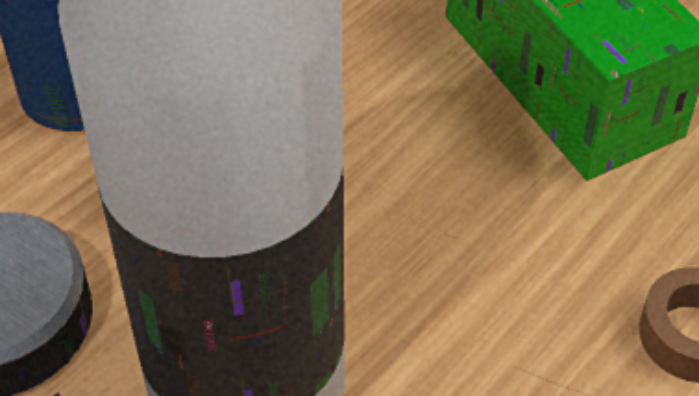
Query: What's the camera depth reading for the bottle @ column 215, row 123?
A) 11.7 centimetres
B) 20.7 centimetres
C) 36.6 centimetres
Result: C
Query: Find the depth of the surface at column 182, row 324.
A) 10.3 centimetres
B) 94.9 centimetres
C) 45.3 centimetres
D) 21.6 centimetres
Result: C
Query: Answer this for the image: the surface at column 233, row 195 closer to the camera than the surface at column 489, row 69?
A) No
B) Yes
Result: B
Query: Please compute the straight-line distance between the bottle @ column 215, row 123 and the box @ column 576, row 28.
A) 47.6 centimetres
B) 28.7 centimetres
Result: B
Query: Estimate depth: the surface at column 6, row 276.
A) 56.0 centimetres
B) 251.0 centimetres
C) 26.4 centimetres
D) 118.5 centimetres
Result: A
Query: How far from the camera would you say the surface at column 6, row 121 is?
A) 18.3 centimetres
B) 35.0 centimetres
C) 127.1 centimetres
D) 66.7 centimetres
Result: D
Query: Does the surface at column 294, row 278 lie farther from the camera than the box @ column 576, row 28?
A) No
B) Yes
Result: A
